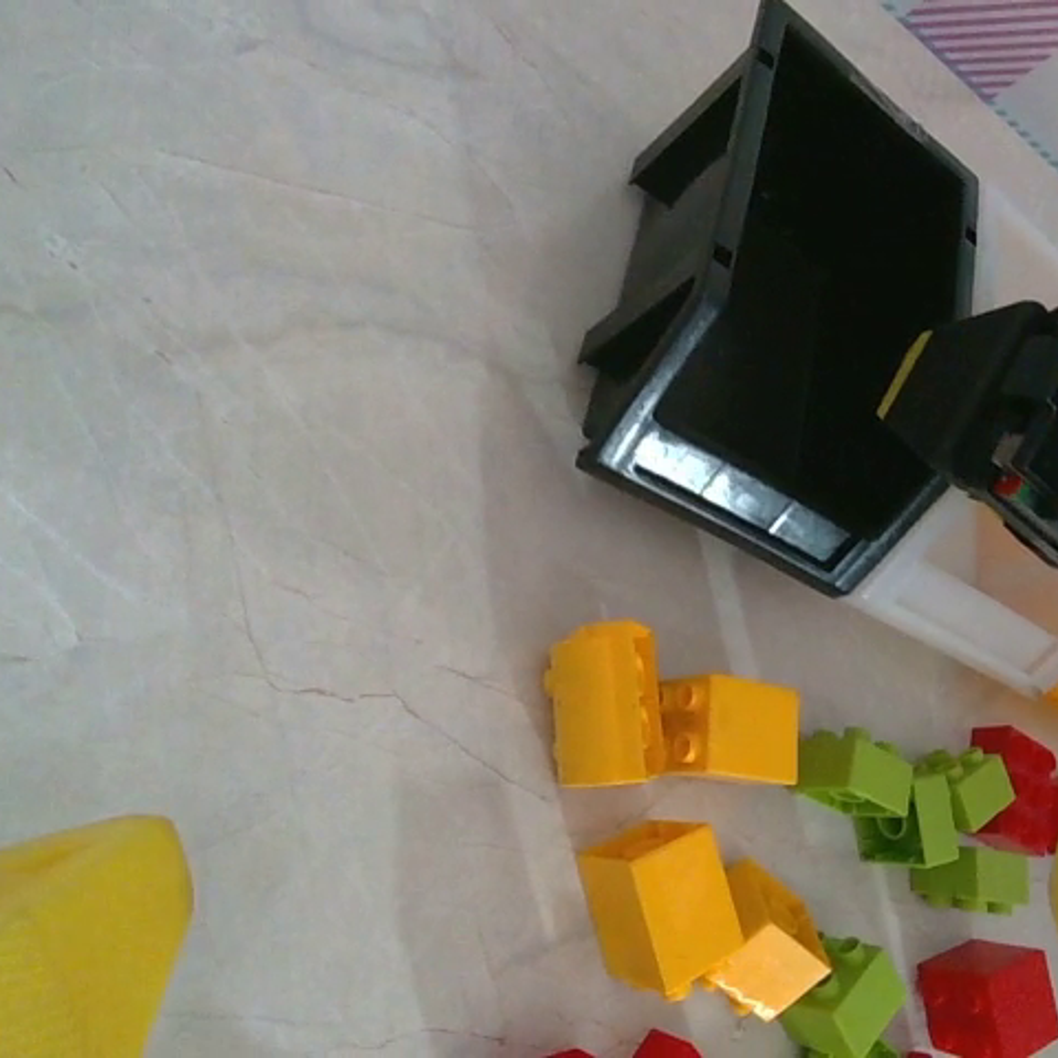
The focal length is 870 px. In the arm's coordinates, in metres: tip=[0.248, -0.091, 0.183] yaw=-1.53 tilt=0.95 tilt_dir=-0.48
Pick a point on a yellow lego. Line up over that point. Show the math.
Yellow lego: at (655, 880)
Going straight down, the gripper lands at: (249, 842)
Gap right in the picture: about 0.106 m
Gap up in the picture: about -0.011 m
Picture right, in the arm's axes = (cos(yaw), sin(yaw)) = (cos(-1.53), sin(-1.53)) = (0.041, -0.999)
Picture up, in the arm's axes = (-sin(yaw), cos(yaw)) = (0.999, 0.041)
Move = gap right * picture right + gap up * picture up = 0.106 * (0.041, -0.999) + (-0.011) * (0.999, 0.041) = (-0.007, -0.106) m
Target = tip + move = (0.248, -0.091) + (-0.007, -0.106) = (0.241, -0.197) m
Distance to move = sqrt((-0.007)^2 + (-0.106)^2) = 0.106 m
Lined up already (within 0.02 m)? 0.106 >= 0.02, so no
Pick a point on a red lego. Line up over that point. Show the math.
Red lego: at (988, 992)
Going straight down, the gripper lands at: (249, 842)
Gap right in the picture: about 0.255 m
Gap up in the picture: about -0.056 m
Picture right, in the arm's axes = (cos(yaw), sin(yaw)) = (cos(-1.53), sin(-1.53)) = (0.041, -0.999)
Picture up, in the arm's axes = (-sin(yaw), cos(yaw)) = (0.999, 0.041)
Move = gap right * picture right + gap up * picture up = 0.255 * (0.041, -0.999) + (-0.056) * (0.999, 0.041) = (-0.045, -0.257) m
Target = tip + move = (0.248, -0.091) + (-0.045, -0.257) = (0.203, -0.348) m
Distance to move = sqrt((-0.045)^2 + (-0.257)^2) = 0.261 m
Lined up already (within 0.02 m)? 0.261 >= 0.02, so no
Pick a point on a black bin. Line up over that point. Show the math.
Black bin: at (807, 241)
Going straight down, the gripper lands at: (249, 842)
Gap right in the picture: about 0.196 m
Gap up in the picture: about 0.247 m
Picture right, in the arm's axes = (cos(yaw), sin(yaw)) = (cos(-1.53), sin(-1.53)) = (0.041, -0.999)
Picture up, in the arm's axes = (-sin(yaw), cos(yaw)) = (0.999, 0.041)
Move = gap right * picture right + gap up * picture up = 0.196 * (0.041, -0.999) + 0.247 * (0.999, 0.041) = (0.255, -0.186) m
Target = tip + move = (0.248, -0.091) + (0.255, -0.186) = (0.503, -0.277) m
Distance to move = sqrt(0.255^2 + (-0.186)^2) = 0.316 m
Lined up already (within 0.02 m)? 0.316 >= 0.02, so no
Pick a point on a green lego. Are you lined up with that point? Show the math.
Green lego: at (988, 880)
Going straight down, the gripper lands at: (249, 842)
Gap right in the picture: about 0.259 m
Gap up in the picture: about -0.018 m
Picture right, in the arm's axes = (cos(yaw), sin(yaw)) = (cos(-1.53), sin(-1.53)) = (0.041, -0.999)
Picture up, in the arm's axes = (-sin(yaw), cos(yaw)) = (0.999, 0.041)
Move = gap right * picture right + gap up * picture up = 0.259 * (0.041, -0.999) + (-0.018) * (0.999, 0.041) = (-0.007, -0.259) m
Target = tip + move = (0.248, -0.091) + (-0.007, -0.259) = (0.241, -0.350) m
Distance to move = sqrt((-0.007)^2 + (-0.259)^2) = 0.259 m
Lined up (within 0.02 m)? 0.259 >= 0.02, so no
